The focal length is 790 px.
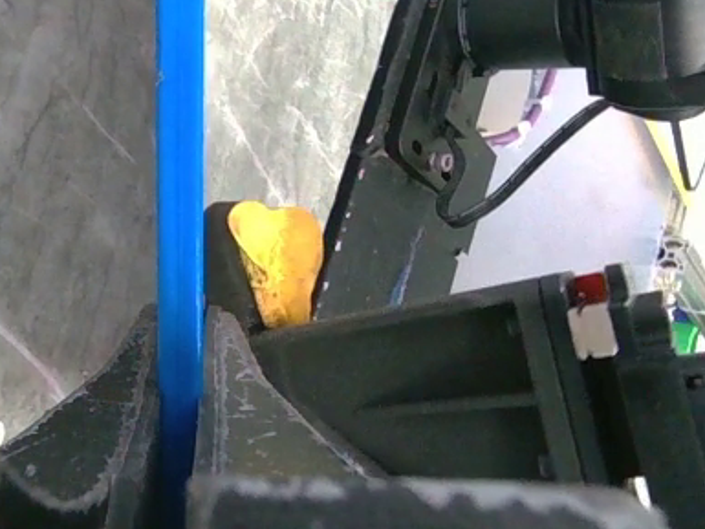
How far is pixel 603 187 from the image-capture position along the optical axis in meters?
0.676

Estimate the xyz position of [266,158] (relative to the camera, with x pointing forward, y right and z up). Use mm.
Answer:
(340, -38, 46)

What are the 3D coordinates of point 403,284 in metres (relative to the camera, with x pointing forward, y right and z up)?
(0.437, 0.026, -0.010)

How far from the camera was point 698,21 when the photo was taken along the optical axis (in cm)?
34.9

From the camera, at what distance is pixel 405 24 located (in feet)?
1.340

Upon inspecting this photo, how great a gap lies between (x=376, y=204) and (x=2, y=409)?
0.218 m

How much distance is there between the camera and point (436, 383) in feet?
0.614

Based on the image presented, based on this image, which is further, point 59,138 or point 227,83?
point 227,83

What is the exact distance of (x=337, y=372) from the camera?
0.197 metres

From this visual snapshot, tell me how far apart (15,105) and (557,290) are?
0.173m

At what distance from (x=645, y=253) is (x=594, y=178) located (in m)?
0.169

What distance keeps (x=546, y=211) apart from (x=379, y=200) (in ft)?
0.703

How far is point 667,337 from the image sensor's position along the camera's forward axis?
0.152m

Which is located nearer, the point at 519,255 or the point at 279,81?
the point at 279,81

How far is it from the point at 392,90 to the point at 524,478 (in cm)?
26.6

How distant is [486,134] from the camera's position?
1.622 ft

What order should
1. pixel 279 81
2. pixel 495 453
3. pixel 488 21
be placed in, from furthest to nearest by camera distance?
pixel 488 21 → pixel 279 81 → pixel 495 453

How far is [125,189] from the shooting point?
0.918 feet

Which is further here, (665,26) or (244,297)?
(665,26)

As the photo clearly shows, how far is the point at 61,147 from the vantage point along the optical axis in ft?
0.835

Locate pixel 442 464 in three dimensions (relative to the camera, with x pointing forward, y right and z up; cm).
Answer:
(18.7, 2.0, -4.5)

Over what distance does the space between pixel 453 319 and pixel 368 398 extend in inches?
1.15

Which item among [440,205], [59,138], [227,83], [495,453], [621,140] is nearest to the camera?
[495,453]
